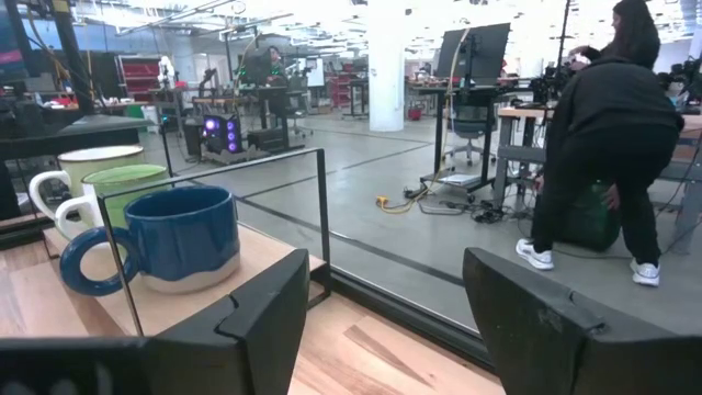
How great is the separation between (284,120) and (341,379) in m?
4.911

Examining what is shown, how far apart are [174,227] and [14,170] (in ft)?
2.849

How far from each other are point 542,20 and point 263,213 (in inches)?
145.35

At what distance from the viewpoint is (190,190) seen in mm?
413

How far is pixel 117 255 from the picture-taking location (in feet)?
0.854

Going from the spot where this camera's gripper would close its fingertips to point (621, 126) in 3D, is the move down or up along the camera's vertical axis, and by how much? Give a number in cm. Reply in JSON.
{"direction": "up", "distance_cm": 35.7}

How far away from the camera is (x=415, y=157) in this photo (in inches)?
183.72

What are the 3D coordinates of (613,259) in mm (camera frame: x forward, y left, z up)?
(2217, -1647, -381)

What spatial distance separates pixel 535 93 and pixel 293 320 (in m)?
3.268

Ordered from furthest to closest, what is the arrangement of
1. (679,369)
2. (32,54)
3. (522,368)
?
(32,54)
(522,368)
(679,369)

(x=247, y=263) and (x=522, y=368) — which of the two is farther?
(x=247, y=263)

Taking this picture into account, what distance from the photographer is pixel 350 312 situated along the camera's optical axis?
39.9 cm

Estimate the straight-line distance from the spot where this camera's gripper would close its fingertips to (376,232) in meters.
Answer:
2.600

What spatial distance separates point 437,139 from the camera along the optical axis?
11.756ft

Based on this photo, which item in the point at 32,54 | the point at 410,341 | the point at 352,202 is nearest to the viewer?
the point at 410,341

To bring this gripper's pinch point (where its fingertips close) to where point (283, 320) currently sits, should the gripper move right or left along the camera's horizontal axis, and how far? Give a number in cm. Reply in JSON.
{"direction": "left", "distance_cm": 2.6}

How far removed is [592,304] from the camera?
0.068 metres

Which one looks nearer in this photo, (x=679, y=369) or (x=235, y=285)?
(x=679, y=369)

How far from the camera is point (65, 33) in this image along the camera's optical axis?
4.010 ft

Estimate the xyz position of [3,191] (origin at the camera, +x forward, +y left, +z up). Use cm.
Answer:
(80.3, 79.2, 1.7)

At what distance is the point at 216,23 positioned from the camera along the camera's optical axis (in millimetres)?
4706

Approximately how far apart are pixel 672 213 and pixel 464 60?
1993 millimetres

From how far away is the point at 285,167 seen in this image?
14.855 ft

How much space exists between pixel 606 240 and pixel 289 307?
9.256ft

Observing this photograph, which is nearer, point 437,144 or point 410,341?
point 410,341

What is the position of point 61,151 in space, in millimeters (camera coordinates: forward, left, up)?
(917, 756, 122)

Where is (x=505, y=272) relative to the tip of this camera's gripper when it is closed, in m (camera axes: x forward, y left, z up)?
(-0.025, -0.026, 0.001)
